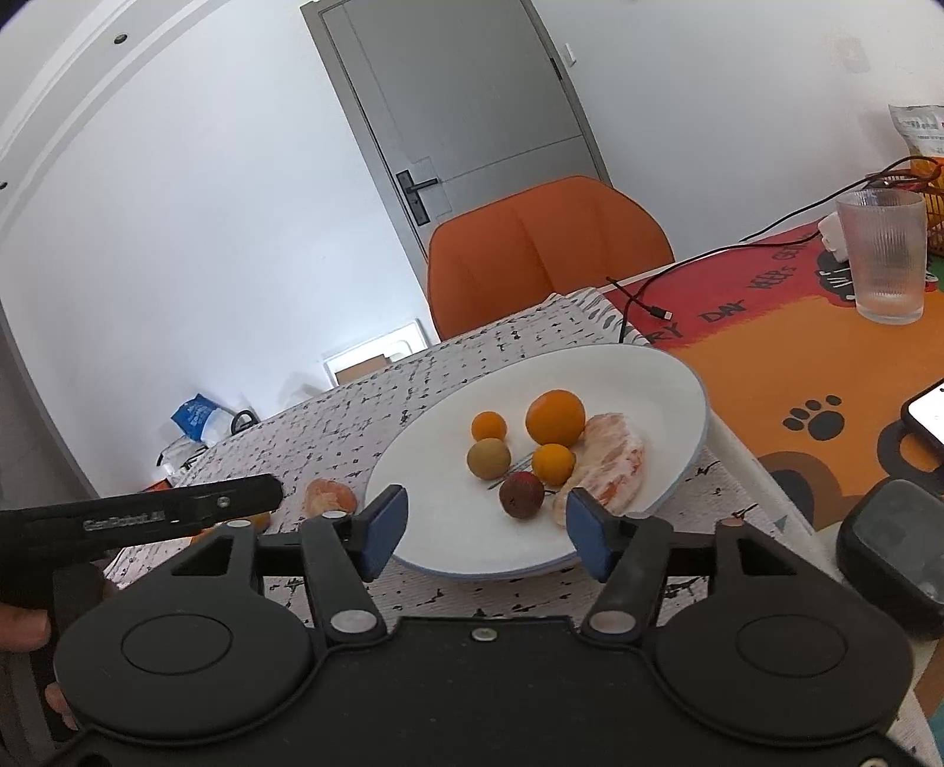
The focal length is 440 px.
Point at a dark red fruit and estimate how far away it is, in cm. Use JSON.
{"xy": [521, 494], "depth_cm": 22.6}
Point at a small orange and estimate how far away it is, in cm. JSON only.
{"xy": [488, 426], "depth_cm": 30.5}
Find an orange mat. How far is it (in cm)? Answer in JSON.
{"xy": [767, 354], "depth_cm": 28.6}
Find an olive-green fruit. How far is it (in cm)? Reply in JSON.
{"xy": [488, 458], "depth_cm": 27.0}
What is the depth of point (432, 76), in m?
1.42
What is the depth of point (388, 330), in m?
1.83
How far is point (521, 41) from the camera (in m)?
1.37
